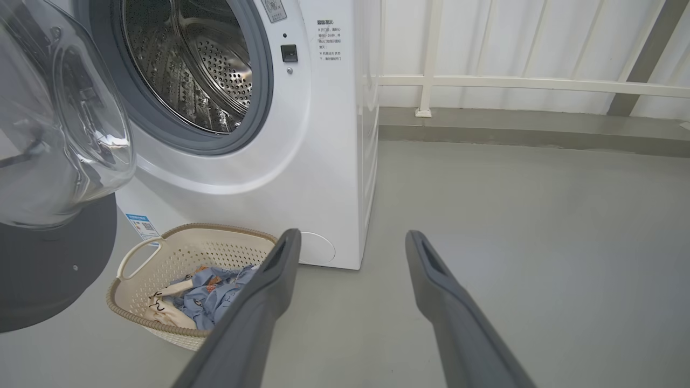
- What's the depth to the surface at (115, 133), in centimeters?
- about 31.8 cm
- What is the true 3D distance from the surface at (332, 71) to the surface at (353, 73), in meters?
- about 0.027 m
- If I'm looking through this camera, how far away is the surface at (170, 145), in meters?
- about 0.498 m
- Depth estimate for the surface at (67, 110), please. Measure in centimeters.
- about 26.9 cm
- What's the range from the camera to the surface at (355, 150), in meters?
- about 0.410 m
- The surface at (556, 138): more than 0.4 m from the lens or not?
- yes
